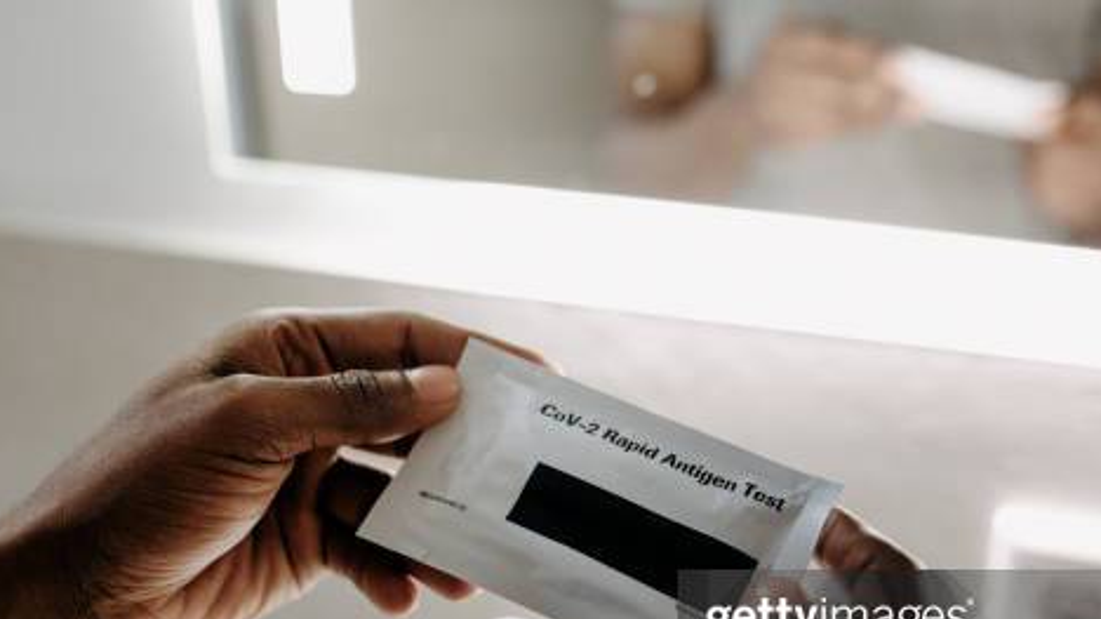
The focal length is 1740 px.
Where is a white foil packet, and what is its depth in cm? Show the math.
Position in the image: (589, 502)
Opposite edges: (401, 474), (815, 540)
Size in the image = sqrt((815 - 401)^2 + (540 - 474)^2) = 419 px
Actual size: about 15.2 cm
Distance = focal length * actual size / size in the image = 1740 * 15.2 / 419 = 63.1 cm
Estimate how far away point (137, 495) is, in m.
0.66
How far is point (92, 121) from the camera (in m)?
0.89
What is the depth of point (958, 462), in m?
0.77
